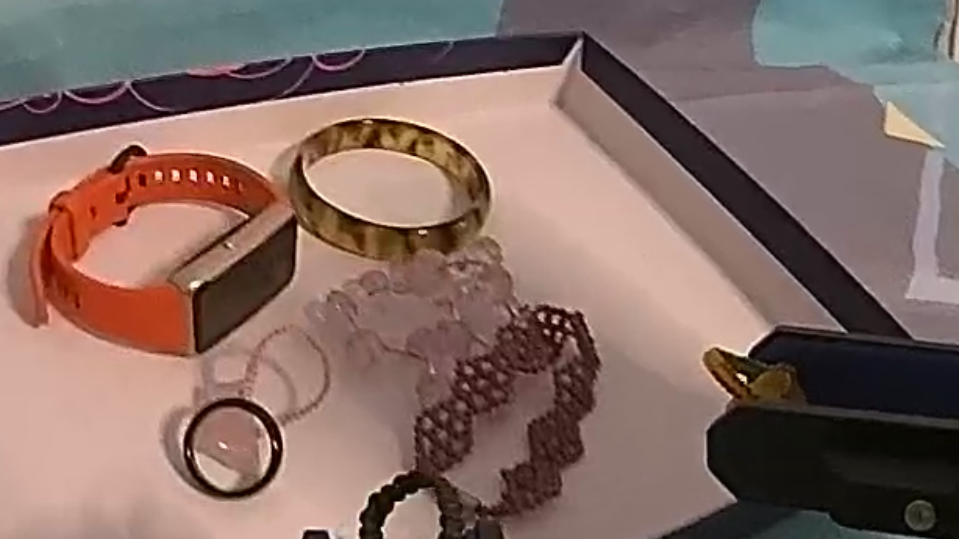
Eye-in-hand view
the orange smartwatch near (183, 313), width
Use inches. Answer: 2.7
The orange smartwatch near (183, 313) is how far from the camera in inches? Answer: 8.8
